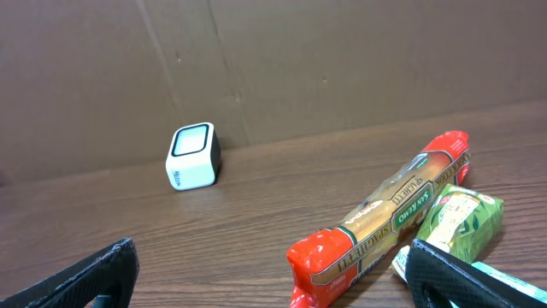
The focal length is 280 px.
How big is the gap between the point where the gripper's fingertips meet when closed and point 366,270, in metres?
0.214

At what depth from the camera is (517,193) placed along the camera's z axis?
0.332 m

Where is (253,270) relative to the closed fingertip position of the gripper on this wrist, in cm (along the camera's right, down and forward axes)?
(-2.0, 10.3, 22.8)

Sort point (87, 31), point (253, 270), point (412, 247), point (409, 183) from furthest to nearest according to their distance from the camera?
point (87, 31)
point (253, 270)
point (409, 183)
point (412, 247)

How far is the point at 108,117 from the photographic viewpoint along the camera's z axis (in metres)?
0.683

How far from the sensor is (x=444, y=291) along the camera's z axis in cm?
7.5

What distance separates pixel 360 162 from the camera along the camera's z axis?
0.479 metres

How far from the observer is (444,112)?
55.8cm

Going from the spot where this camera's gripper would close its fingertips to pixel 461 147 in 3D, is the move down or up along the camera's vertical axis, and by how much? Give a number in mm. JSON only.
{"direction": "up", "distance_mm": 41}

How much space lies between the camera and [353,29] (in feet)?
1.696

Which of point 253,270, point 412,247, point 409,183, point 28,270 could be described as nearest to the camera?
point 412,247

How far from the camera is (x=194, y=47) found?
574 millimetres

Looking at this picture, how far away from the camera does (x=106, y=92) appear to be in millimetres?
652

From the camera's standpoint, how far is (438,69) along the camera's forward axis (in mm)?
526

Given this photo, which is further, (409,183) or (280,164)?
(280,164)

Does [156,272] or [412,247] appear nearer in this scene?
[412,247]

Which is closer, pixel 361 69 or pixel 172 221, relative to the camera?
pixel 172 221

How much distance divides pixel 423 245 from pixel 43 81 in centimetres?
85.6

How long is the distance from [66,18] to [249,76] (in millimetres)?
410

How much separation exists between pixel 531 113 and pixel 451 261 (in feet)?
1.926

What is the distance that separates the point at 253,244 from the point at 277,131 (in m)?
0.320

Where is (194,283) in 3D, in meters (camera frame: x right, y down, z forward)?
(-0.091, 0.155, 0.327)

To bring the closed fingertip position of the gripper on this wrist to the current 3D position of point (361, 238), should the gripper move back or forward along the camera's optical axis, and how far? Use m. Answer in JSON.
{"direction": "forward", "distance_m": 0.161}

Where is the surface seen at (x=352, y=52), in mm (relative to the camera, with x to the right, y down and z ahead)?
(158, -193, 535)

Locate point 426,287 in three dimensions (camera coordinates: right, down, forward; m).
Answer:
(0.047, 0.041, 0.084)

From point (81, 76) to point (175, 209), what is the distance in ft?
1.385

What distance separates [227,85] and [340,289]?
1.539 feet
